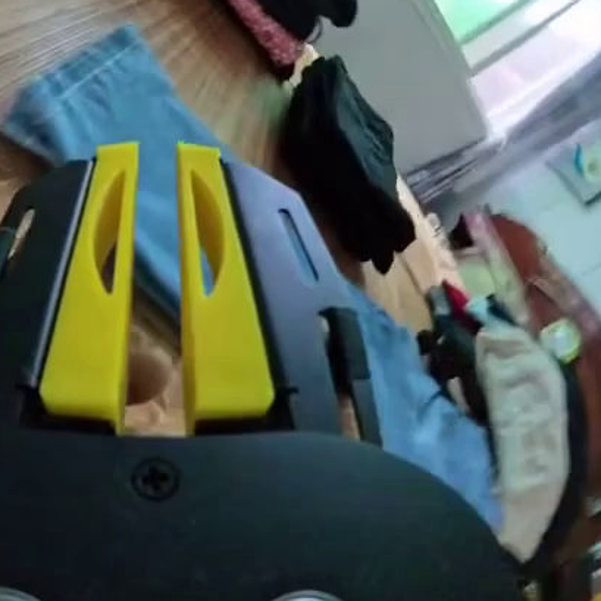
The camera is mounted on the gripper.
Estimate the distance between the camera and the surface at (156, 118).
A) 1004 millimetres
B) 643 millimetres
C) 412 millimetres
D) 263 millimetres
C)
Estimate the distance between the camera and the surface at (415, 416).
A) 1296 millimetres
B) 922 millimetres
B)
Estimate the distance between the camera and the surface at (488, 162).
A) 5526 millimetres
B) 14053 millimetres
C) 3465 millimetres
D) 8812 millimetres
C)
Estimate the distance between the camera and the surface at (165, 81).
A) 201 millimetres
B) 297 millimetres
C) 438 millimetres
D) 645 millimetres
C)
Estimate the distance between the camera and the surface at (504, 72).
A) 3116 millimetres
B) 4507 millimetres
A)
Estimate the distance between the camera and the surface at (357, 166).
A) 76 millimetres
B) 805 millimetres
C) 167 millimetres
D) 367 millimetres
B)
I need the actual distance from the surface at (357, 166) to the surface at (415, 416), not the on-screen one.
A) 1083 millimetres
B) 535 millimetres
B)
